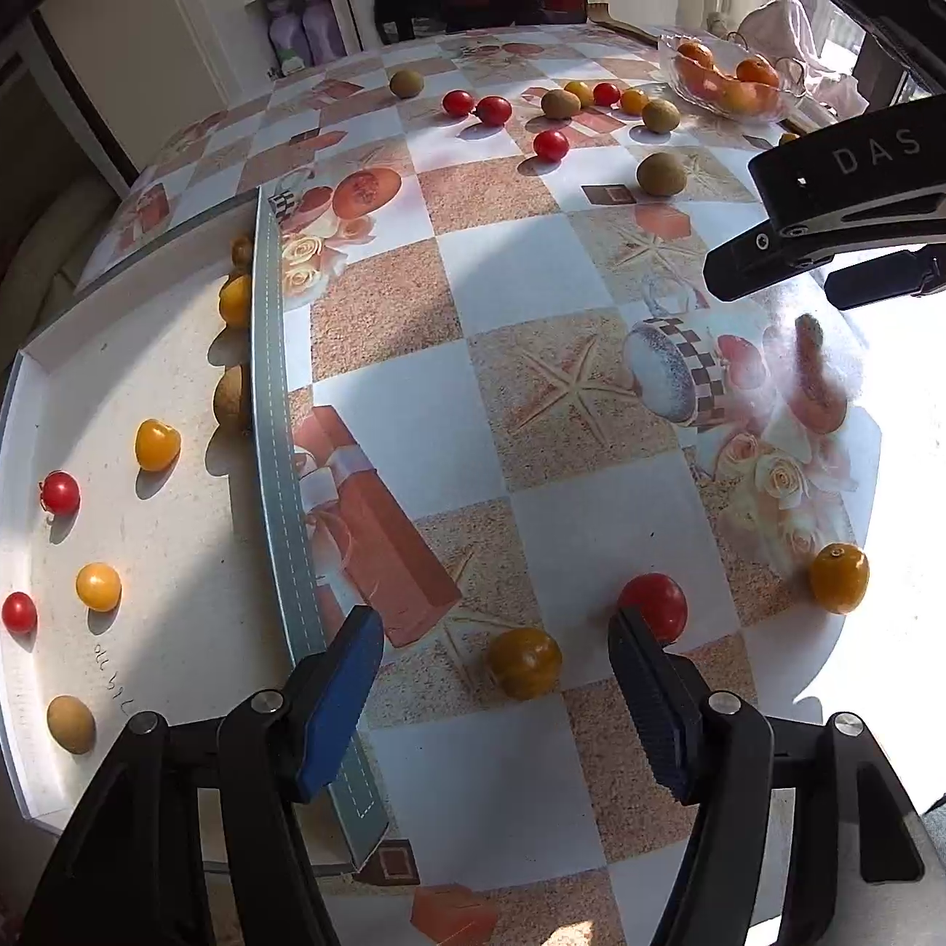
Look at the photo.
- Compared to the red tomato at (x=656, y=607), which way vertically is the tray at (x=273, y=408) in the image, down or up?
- up
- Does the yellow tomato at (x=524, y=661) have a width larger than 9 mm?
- yes
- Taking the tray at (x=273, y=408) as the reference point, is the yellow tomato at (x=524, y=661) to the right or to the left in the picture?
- right
